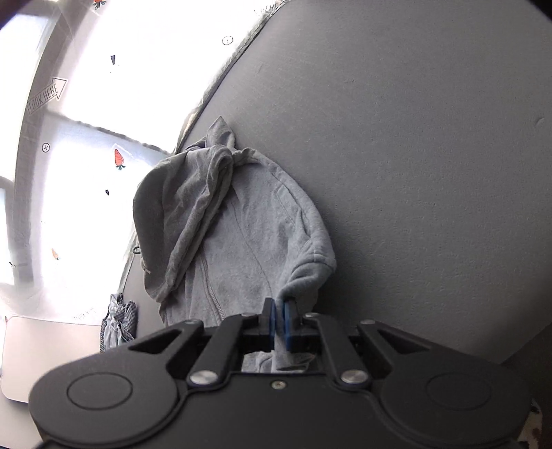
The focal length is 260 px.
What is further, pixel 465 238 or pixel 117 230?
pixel 117 230

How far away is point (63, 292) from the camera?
783mm

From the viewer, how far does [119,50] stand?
395 millimetres

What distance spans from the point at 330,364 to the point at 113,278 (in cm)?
111.1

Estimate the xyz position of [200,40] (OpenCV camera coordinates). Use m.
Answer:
(-0.208, -0.509, 0.490)

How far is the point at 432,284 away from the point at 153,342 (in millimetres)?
168

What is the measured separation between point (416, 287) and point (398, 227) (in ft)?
0.160

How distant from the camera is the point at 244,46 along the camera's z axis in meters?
0.522

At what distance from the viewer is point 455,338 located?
0.436 feet

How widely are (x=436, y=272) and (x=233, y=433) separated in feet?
0.540

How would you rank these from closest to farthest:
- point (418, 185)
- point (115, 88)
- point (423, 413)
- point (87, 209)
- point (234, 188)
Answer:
point (423, 413), point (418, 185), point (234, 188), point (115, 88), point (87, 209)

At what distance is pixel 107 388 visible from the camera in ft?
0.142

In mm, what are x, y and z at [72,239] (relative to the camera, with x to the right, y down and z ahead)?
(-742, -1, 691)

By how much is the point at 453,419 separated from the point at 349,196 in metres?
0.205

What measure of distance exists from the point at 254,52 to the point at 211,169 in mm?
372

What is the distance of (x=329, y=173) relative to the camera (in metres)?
0.246

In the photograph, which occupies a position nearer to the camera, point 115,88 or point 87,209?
point 115,88

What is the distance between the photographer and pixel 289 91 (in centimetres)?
33.5

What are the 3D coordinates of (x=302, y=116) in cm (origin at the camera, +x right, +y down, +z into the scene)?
(2.5, -15.5, 30.0)

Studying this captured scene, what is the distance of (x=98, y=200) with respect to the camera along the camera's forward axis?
0.663m

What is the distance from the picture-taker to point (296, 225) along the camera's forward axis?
0.745 feet

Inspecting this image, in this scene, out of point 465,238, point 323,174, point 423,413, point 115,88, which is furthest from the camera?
point 115,88
